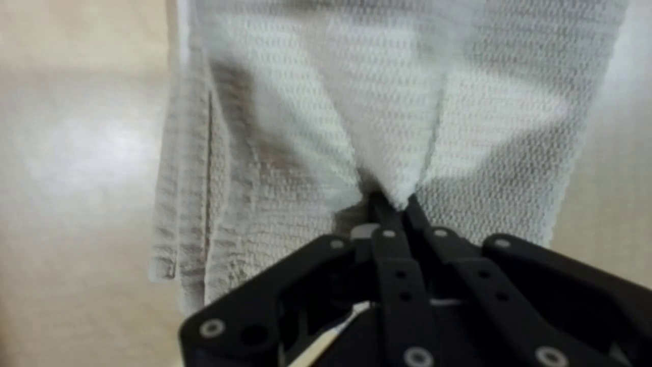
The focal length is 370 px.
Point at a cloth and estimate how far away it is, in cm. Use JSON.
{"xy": [381, 101], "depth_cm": 14.2}
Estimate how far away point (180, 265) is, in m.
0.17
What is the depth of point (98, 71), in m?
0.16
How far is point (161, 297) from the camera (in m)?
0.18
